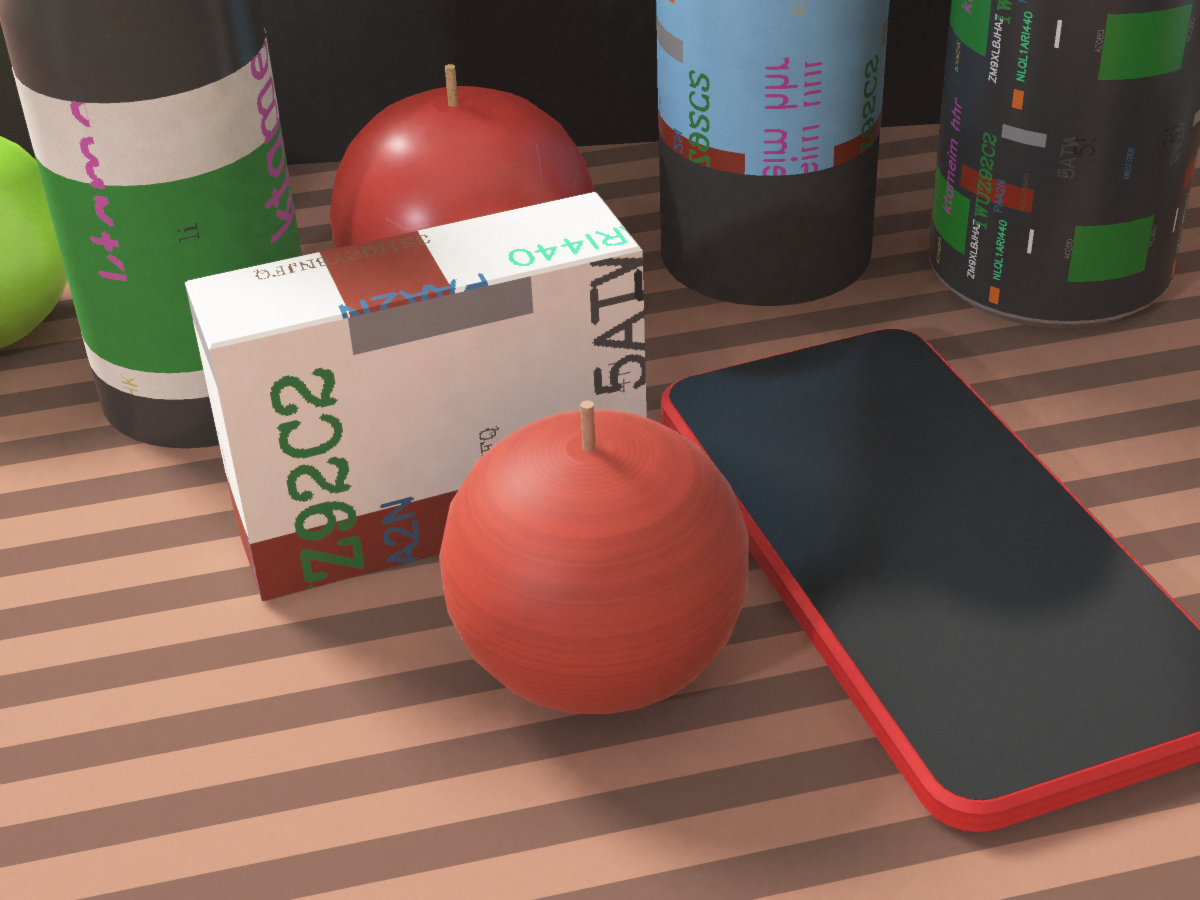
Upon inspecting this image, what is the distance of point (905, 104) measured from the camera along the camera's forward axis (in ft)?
1.793

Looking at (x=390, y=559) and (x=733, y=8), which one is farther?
(x=733, y=8)

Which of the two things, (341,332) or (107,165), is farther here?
(107,165)

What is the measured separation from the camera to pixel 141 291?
15.77 inches

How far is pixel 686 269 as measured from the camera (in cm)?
47.6

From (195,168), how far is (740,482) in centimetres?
14.2

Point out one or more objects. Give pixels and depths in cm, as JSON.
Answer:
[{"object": "phone", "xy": [949, 578], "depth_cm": 36.8}]

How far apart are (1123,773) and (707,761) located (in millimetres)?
79

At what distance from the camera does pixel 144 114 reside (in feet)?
1.226

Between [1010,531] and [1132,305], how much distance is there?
103 millimetres

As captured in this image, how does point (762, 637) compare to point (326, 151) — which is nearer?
point (762, 637)

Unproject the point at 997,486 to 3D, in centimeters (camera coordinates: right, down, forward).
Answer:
(9.0, 0.8, 39.2)

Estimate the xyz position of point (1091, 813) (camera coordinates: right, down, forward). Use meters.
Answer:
(0.093, 0.069, 0.326)

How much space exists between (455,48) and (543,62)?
27 mm

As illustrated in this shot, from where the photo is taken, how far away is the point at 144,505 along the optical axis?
0.411m

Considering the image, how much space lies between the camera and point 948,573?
0.369 meters

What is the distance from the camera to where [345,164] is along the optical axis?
43.6 centimetres

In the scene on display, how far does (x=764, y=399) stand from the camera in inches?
16.61
